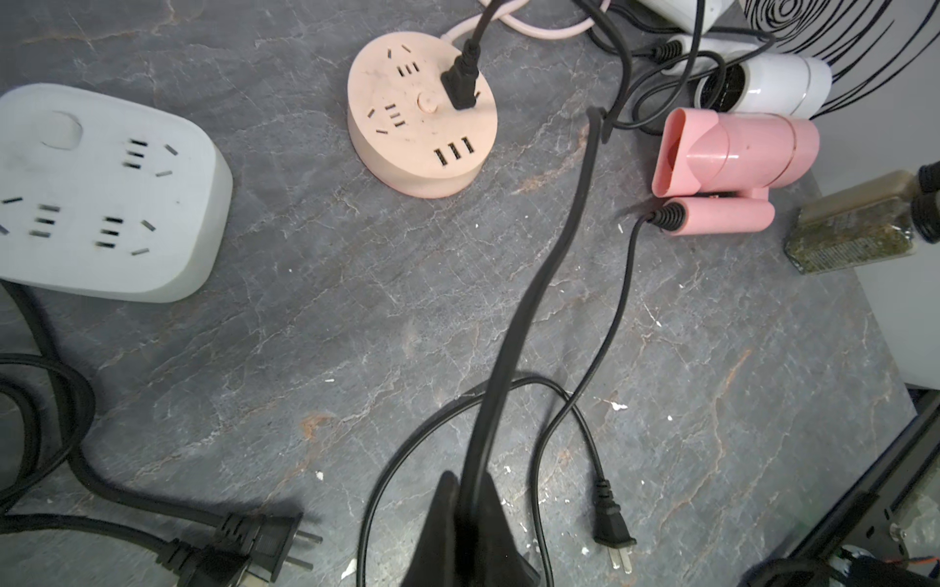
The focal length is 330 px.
Question: What is the depth value of the pink dryer? I need it in centimeters.
Answer: 28.9

Question: I'd like to know the width of the hub. I need it in centimeters.
Answer: 10.8

Question: Tell me how far into the scene the hub sits, measured from the camera. I need it in centimeters.
Answer: 22.4

